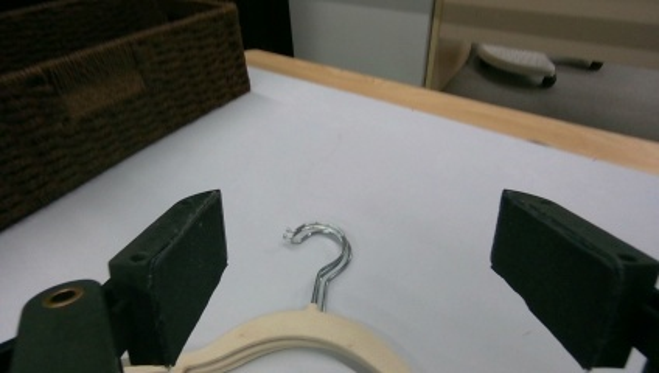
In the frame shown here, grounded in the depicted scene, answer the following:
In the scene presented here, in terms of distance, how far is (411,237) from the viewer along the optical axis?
283 millimetres

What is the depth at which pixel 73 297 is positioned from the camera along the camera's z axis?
61 millimetres

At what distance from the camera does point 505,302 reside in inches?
9.28

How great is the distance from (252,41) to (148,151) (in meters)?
1.241

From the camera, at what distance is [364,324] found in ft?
0.761

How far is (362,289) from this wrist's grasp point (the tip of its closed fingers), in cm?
15.7

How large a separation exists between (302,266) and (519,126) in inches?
12.95

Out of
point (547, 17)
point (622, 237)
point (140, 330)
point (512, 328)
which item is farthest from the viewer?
point (547, 17)

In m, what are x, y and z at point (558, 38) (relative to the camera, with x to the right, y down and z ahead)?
(0.779, -0.502, 1.136)

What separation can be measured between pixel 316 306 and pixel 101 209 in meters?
0.245

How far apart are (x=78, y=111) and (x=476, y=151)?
0.408 metres

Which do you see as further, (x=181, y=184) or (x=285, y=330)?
(x=181, y=184)

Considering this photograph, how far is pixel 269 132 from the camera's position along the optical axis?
16.35 inches

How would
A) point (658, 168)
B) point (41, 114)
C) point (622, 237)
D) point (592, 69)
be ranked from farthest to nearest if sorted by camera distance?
point (592, 69) > point (658, 168) > point (41, 114) > point (622, 237)

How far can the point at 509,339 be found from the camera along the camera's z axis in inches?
8.54

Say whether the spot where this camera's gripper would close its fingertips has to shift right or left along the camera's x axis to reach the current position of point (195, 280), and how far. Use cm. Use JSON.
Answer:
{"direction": "left", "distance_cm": 4.0}

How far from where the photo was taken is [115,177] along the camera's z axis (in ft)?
1.211

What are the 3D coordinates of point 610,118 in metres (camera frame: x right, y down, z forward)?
(1.167, -0.279, 1.391)

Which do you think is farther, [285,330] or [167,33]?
[167,33]

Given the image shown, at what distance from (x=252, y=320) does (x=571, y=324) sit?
0.204 m

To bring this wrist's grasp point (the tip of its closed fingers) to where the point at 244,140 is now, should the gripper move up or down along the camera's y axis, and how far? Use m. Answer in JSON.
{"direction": "up", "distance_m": 0.061}

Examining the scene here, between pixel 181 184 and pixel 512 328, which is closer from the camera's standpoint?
pixel 512 328

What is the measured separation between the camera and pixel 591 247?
68mm

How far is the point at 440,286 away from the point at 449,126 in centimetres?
21.7

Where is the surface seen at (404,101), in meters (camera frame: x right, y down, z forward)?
(0.108, -0.121, 0.483)

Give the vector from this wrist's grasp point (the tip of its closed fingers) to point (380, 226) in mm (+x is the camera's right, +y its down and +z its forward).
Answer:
(36, 28, 183)

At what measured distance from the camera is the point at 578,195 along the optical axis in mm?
304
